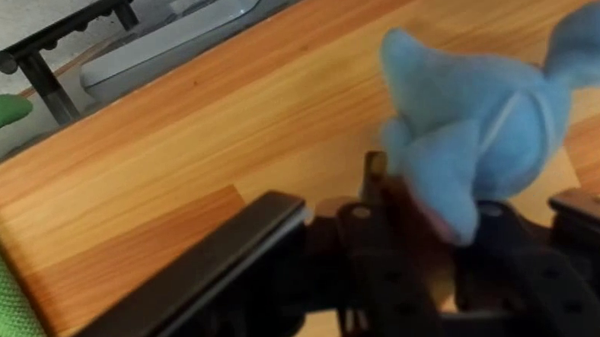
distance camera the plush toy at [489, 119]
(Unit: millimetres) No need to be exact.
Roughly 131 mm from the viewpoint.
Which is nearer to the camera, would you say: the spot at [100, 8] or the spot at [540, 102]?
The nearer one is the spot at [540, 102].
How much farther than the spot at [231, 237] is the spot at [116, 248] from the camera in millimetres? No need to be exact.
108 mm behind.
